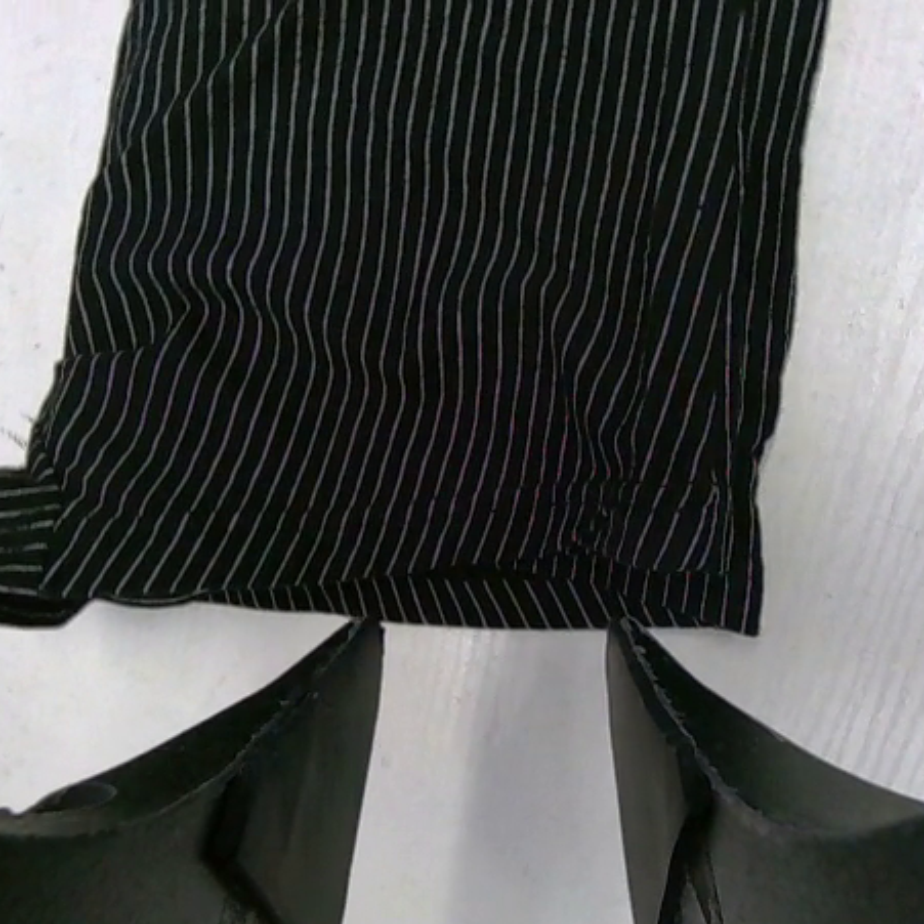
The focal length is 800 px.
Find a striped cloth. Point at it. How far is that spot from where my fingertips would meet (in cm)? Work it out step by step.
Where the fingertips would meet: pixel (497, 630), depth: about 14.8 cm
Striped cloth: pixel (431, 308), depth: about 19.3 cm
Forward = object depth - fingertip depth = 19.3 - 14.8 = 4.5 cm
Right of the fingertips: about -1.9 cm
Down from the fingertips: about -7.0 cm
Distance = sqrt(forward^2 + right^2 + down^2) = sqrt(4.5^2 + (-1.9)^2 + (-7.0)^2) = 8.5 cm
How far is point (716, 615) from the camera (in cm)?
19.1
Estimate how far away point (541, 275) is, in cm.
18.9
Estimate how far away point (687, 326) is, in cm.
18.3
